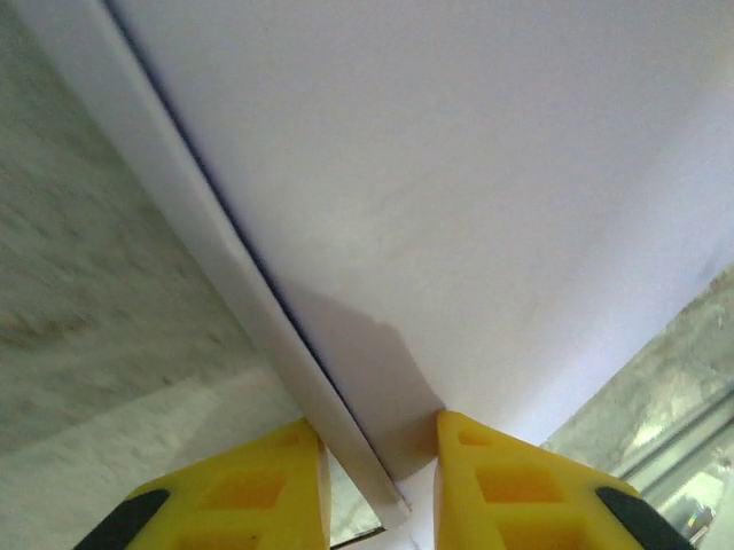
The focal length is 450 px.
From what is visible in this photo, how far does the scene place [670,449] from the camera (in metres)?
0.272

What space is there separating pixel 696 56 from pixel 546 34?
81mm

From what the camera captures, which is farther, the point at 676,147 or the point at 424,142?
the point at 676,147

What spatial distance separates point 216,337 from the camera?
0.341ft

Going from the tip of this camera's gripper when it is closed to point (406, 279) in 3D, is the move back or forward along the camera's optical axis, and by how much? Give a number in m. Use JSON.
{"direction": "forward", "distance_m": 0.032}

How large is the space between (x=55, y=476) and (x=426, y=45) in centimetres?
12.8

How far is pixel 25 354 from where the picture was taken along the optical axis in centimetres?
8.6

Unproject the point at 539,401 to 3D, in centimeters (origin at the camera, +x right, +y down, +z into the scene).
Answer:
(6.6, 5.0, 17.8)

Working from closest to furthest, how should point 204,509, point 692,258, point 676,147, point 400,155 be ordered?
point 204,509, point 400,155, point 676,147, point 692,258

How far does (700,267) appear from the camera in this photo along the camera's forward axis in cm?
21.5

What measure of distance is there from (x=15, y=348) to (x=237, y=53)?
0.071m

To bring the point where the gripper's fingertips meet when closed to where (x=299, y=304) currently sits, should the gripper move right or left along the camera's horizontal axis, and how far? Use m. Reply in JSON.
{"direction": "left", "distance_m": 0.019}

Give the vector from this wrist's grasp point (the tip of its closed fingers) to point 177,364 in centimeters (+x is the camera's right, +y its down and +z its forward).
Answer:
(-4.5, -1.5, 0.8)

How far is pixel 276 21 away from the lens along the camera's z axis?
8.9cm

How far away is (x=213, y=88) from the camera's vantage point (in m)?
0.088

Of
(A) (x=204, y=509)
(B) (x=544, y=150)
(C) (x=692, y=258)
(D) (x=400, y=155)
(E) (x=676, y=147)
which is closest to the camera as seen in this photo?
(A) (x=204, y=509)

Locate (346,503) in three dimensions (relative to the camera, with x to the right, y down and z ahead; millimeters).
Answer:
(-8, 72, 142)

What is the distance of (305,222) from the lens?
106 mm

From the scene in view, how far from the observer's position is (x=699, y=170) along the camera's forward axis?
0.612 ft

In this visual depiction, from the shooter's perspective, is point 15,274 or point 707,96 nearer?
point 15,274

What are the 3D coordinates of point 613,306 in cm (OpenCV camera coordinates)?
(9.9, 1.3, 18.4)

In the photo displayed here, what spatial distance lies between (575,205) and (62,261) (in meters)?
0.146

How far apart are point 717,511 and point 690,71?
0.362 m

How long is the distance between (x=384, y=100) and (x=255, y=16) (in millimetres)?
34

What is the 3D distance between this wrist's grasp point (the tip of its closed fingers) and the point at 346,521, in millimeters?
69

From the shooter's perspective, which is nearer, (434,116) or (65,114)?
(65,114)

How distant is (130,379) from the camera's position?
97 millimetres
